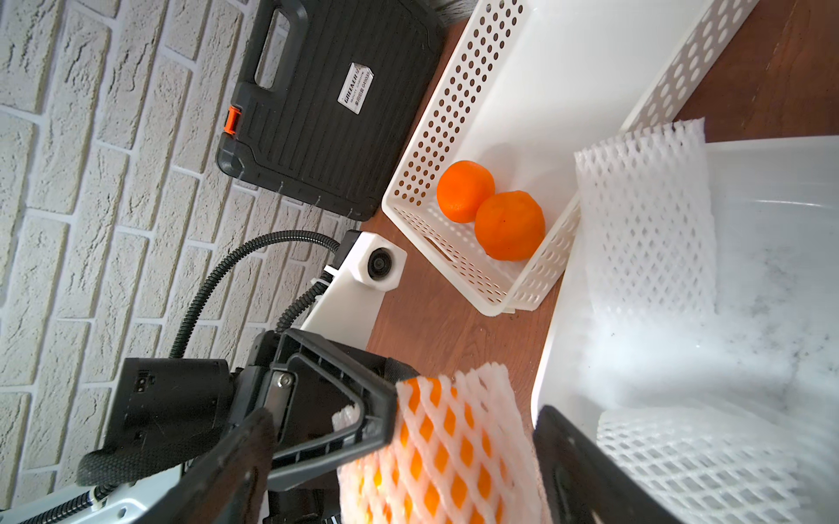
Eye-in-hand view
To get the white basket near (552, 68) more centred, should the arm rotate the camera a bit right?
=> yes
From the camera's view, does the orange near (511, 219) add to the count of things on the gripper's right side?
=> yes
